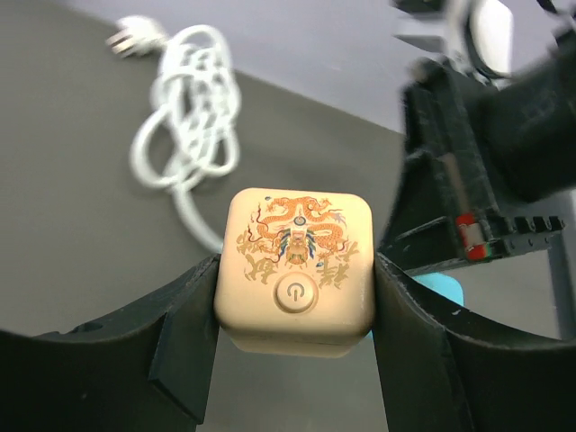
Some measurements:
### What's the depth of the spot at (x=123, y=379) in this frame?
64 mm.

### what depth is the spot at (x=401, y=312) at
96 mm.

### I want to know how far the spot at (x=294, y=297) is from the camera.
112 mm.

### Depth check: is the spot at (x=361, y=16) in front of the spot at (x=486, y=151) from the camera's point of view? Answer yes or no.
No.

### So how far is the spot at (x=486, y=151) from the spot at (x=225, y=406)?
194 mm.

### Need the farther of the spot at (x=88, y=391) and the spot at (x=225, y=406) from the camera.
The spot at (x=225, y=406).

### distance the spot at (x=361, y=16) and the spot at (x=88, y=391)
377 mm.

